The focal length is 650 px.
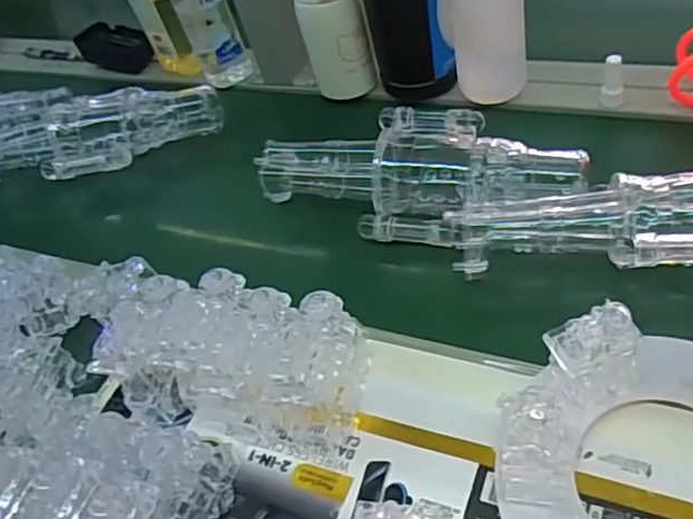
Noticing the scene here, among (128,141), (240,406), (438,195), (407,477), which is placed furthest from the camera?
(128,141)

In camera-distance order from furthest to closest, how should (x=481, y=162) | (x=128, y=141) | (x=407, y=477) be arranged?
(x=128, y=141)
(x=481, y=162)
(x=407, y=477)

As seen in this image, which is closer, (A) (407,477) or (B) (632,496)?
(B) (632,496)

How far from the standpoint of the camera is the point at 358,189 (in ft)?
1.988

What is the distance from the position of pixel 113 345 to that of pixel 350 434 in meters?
0.170

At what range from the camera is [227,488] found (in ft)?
1.453

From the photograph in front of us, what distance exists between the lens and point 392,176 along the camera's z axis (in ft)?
1.903

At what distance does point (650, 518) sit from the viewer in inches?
14.58

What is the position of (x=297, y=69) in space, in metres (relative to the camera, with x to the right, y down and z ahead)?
(-0.057, -0.226, 0.766)

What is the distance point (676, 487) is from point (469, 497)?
124 mm

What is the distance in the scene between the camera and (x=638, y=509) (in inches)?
14.77

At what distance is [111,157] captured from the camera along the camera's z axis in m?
0.709

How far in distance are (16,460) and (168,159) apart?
0.435 meters

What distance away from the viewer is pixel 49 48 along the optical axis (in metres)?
0.964

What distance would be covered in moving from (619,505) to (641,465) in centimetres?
3.0

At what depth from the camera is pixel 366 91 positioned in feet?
2.385

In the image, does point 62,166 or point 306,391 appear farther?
point 62,166

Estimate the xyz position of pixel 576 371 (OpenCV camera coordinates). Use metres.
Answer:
(0.140, 0.068, 0.387)

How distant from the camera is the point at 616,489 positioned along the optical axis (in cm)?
38.4

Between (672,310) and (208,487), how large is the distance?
14.80 inches

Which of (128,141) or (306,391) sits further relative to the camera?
(128,141)

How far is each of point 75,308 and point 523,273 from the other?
38.4 centimetres

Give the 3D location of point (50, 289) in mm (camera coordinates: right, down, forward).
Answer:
(-254, 25, 578)
